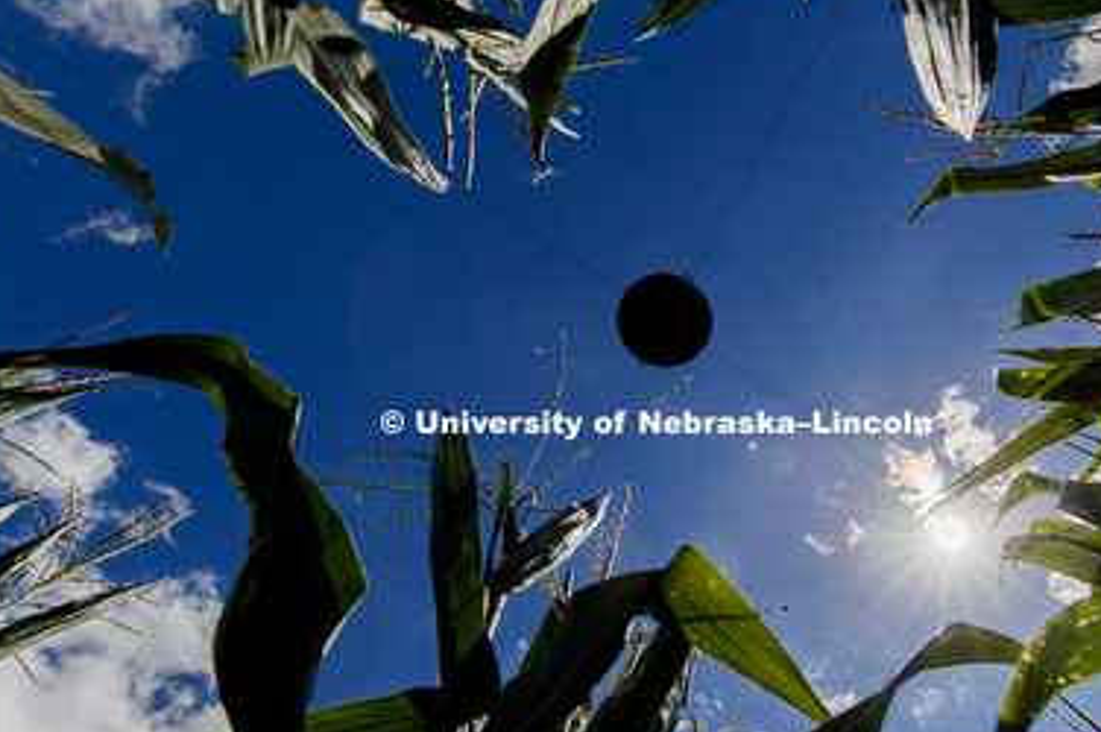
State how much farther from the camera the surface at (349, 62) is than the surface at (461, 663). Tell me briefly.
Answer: It's 13.4 centimeters farther away.
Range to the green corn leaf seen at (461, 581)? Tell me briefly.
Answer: I'd say 93.9 centimeters.
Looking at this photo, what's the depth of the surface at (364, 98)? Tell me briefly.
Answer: Approximately 103.0 centimeters.
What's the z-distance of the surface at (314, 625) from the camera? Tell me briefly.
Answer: It's 83.5 centimeters away.
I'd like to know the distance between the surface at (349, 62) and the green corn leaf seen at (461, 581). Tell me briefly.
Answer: The distance is about 73.4 centimeters.
